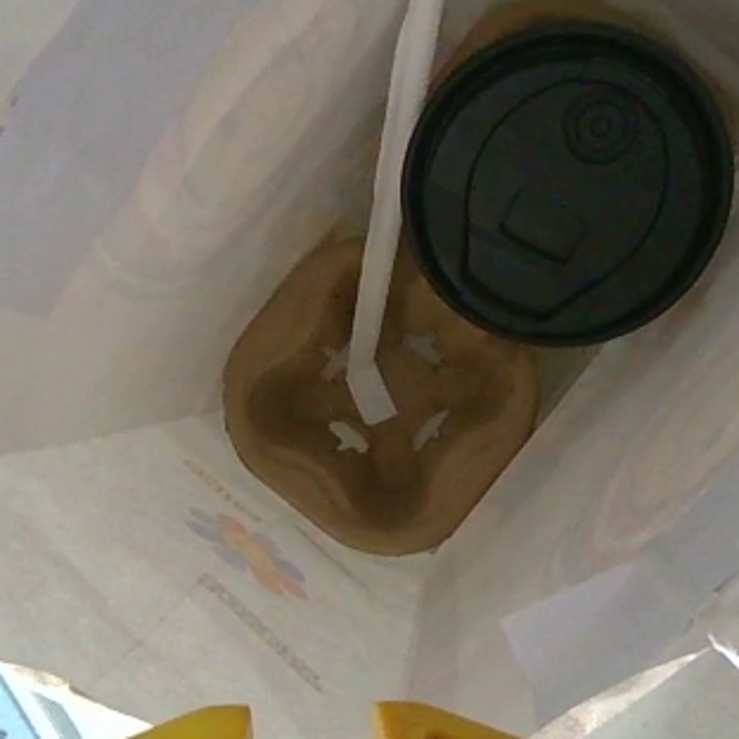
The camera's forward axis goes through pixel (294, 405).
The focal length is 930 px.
- Give the brown cardboard cup carrier's coordinates in the camera frame, in cm, with axes x right, y down, z forward.
= (-0.5, -0.6, 37.6)
- Roughly where is the takeout coffee relative to the camera, in cm? Use x right, y down, z forward for the axes and give x, y, z.
= (7.2, -5.9, 24.4)
